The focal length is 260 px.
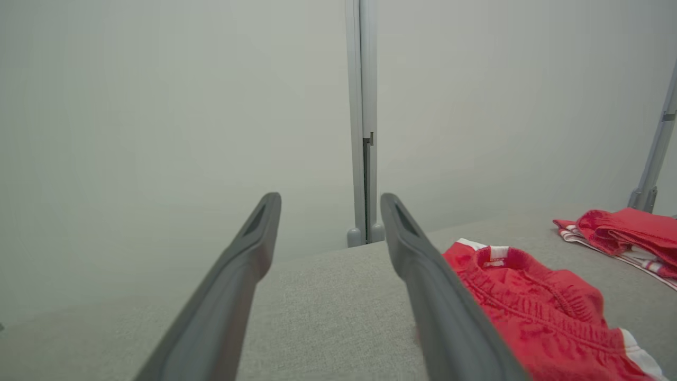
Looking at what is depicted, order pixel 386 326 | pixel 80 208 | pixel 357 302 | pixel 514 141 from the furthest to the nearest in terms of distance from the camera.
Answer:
pixel 514 141
pixel 80 208
pixel 357 302
pixel 386 326

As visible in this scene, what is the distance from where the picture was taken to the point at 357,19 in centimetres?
56.6

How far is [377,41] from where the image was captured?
1.909ft

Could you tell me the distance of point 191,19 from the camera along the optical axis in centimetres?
49.4

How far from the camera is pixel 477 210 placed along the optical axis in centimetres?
79.8

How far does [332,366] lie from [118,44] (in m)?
0.657

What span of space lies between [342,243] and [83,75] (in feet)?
2.247

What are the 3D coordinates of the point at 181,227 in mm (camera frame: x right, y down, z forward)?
(-377, 102, 617)

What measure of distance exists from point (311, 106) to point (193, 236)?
42.7 centimetres

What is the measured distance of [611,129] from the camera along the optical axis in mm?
812

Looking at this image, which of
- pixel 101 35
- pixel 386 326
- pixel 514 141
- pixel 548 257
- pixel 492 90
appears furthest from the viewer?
pixel 514 141

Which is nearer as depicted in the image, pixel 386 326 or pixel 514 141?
pixel 386 326

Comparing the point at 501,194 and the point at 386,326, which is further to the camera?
the point at 501,194

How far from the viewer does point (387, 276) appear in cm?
34.5

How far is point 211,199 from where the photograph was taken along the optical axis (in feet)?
2.008

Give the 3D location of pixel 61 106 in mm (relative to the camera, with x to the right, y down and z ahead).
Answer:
(-554, -159, 487)

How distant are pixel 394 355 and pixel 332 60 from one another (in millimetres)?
554

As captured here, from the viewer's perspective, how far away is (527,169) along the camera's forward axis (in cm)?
78.8

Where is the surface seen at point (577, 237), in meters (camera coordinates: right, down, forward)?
(0.370, 0.081, 0.386)

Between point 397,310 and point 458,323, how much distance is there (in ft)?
0.854

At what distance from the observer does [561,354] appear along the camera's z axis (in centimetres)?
16.3

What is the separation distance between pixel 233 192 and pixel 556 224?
0.651 metres

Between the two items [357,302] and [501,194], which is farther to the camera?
[501,194]
